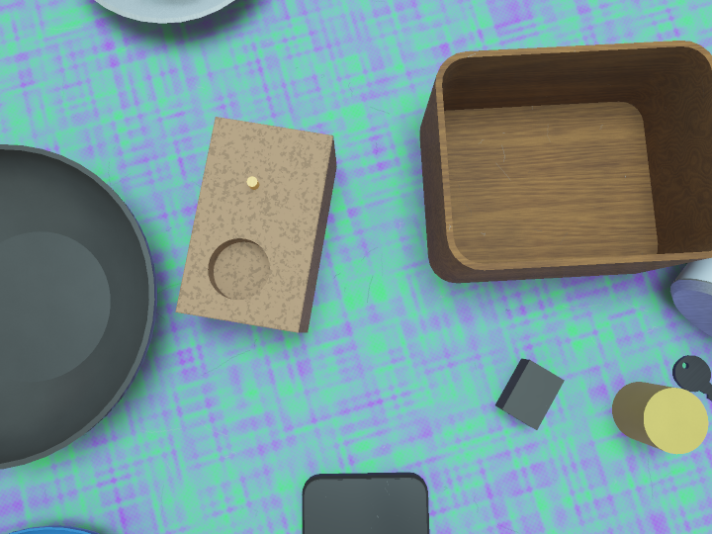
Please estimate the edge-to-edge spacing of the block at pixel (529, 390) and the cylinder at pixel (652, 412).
~0.038 meters

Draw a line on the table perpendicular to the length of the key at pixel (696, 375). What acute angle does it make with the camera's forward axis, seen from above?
~49°

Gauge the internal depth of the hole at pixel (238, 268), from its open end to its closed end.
~0.012 meters

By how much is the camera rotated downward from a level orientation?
~83°

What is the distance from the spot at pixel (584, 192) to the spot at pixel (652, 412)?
~0.135 meters

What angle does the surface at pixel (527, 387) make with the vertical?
~90°

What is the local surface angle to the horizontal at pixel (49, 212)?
~32°

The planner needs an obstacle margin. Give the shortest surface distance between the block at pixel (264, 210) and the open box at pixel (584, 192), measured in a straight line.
~0.054 meters

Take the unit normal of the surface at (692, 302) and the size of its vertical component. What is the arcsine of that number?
~0°

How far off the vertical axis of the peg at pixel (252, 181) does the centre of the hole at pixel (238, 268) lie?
~0.045 meters

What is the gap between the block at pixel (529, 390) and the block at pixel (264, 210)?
~0.121 meters

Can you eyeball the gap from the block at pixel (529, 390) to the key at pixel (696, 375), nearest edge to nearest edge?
~0.072 meters

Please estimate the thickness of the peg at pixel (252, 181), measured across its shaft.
~0.005 meters

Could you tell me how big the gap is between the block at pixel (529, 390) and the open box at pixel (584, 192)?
~0.048 meters

